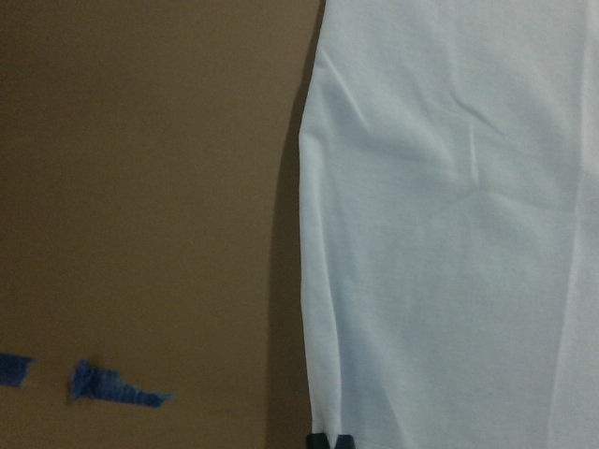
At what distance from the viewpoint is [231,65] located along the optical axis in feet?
0.595

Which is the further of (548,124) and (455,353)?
(548,124)

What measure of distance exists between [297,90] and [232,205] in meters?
0.058

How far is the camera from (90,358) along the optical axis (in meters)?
0.154

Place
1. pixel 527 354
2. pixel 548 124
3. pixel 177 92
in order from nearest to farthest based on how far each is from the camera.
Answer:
pixel 177 92 < pixel 527 354 < pixel 548 124

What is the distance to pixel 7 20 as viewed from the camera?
0.162m

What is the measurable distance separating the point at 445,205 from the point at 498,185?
3.0cm

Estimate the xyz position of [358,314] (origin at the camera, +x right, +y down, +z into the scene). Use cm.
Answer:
(2.4, 3.6, 18.0)

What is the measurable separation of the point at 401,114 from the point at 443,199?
4.3 centimetres

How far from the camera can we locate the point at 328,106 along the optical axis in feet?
0.620

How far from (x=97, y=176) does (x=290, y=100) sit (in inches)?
3.26

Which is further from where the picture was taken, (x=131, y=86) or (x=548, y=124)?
(x=548, y=124)

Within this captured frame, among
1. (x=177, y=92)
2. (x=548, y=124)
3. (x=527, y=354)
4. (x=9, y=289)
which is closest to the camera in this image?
(x=9, y=289)

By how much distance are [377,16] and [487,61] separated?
6.0cm

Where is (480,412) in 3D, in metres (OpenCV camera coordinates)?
(0.078, 0.080, 0.188)

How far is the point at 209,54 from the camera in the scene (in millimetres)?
179

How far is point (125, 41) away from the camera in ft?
0.564

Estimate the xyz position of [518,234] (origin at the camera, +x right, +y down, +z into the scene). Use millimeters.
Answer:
(103, 3, 204)

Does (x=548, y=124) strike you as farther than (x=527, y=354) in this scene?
Yes

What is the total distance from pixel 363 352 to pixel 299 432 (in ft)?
0.130

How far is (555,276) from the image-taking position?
0.207 metres

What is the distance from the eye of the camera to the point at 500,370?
193mm

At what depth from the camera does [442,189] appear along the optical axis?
197mm
